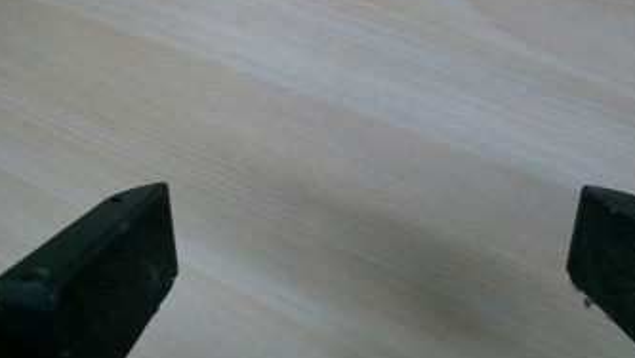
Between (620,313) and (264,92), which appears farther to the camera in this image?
(264,92)

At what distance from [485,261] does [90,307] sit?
4.74 inches

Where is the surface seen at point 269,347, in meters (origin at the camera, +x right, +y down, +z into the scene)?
(-0.017, 0.061, 0.151)

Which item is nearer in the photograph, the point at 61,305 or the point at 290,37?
the point at 61,305

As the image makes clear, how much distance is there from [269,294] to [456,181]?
0.080 meters

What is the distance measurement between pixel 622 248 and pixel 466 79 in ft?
0.312

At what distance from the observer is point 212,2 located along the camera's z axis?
19.1cm

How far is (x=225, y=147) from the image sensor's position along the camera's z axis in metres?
0.173

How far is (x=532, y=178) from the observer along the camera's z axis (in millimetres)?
143

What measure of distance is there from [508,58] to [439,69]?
0.026 m

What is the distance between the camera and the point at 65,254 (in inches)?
2.50

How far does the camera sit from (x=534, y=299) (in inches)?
5.31

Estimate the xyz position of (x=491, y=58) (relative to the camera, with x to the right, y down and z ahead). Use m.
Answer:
(0.067, -0.047, 0.156)

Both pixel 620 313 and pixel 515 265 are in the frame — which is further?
pixel 515 265

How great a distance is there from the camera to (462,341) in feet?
0.449

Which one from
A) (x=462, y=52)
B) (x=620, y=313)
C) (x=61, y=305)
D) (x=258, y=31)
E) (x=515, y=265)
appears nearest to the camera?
(x=61, y=305)

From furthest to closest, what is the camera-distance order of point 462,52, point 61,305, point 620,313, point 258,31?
1. point 258,31
2. point 462,52
3. point 620,313
4. point 61,305

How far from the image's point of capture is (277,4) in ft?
0.600

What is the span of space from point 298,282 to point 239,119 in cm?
7.1

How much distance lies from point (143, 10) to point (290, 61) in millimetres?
81

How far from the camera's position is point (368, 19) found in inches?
6.75

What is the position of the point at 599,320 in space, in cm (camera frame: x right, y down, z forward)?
(9.1, 4.6, 12.9)

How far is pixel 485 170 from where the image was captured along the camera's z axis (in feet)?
0.484
